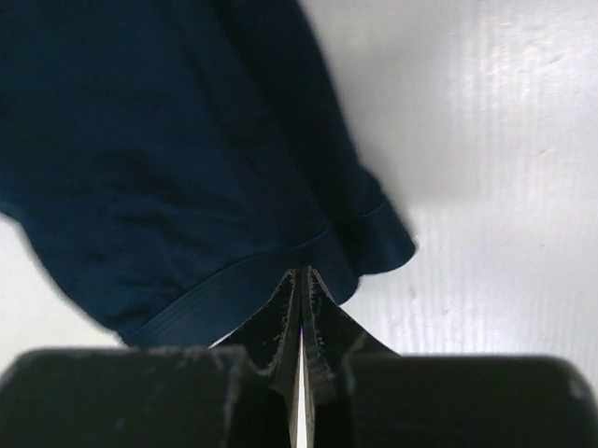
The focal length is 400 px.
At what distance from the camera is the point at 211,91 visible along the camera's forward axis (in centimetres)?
16.3

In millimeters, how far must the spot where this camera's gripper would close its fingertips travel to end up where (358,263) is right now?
45

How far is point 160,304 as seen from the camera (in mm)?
210

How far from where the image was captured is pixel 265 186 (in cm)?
17.2

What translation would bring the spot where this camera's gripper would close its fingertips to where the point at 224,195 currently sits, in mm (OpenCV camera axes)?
(-34, -32, 32)

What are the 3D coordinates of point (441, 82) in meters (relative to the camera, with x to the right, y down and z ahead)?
(0.054, -0.053, 0.150)

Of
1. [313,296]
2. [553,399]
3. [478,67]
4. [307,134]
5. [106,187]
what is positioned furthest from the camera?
[106,187]

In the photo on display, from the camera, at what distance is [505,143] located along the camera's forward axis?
6.07 inches

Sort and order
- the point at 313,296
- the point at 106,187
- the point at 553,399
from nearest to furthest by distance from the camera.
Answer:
the point at 553,399, the point at 313,296, the point at 106,187

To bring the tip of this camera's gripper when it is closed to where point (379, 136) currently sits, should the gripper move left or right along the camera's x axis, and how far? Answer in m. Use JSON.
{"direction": "right", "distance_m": 0.032}

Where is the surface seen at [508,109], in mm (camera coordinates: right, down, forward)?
(78, -43, 149)

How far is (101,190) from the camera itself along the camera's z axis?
195 mm

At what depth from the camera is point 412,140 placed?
162mm

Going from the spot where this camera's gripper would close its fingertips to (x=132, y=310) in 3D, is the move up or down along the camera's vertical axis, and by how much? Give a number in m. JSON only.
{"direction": "down", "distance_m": 0.026}

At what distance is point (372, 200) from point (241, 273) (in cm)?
7.2

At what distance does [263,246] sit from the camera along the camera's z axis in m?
0.19

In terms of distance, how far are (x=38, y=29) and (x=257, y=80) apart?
9.6 centimetres

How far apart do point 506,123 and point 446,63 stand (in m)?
0.03

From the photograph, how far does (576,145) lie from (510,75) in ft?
0.12

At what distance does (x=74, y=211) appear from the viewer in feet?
0.66

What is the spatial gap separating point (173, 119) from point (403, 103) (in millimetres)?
96

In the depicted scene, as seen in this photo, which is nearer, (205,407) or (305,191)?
(205,407)

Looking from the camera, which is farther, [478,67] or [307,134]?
[307,134]

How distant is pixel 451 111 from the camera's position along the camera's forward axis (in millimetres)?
154

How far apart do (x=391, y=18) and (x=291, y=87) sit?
44mm

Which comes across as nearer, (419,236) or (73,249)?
(419,236)

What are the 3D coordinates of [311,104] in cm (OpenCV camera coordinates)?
(0.5, -4.8, 16.2)
